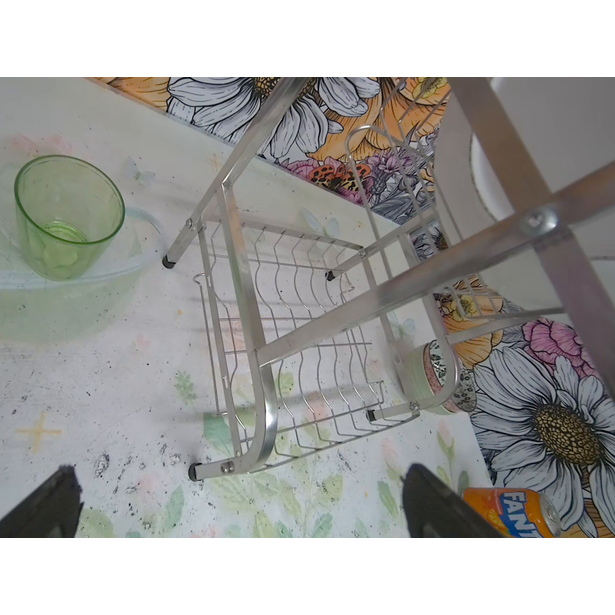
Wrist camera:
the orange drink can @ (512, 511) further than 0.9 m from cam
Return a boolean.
false

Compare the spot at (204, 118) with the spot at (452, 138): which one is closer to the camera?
Looks like the spot at (452, 138).

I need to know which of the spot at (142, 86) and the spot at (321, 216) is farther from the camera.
The spot at (321, 216) lies farther out.

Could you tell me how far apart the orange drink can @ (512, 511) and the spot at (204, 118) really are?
Straight line: 0.761 m.

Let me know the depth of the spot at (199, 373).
0.368 m.

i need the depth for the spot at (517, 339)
It's 0.812 m away.

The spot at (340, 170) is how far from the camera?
It's roughly 0.734 m from the lens.

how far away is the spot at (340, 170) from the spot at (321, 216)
It's about 0.126 m.

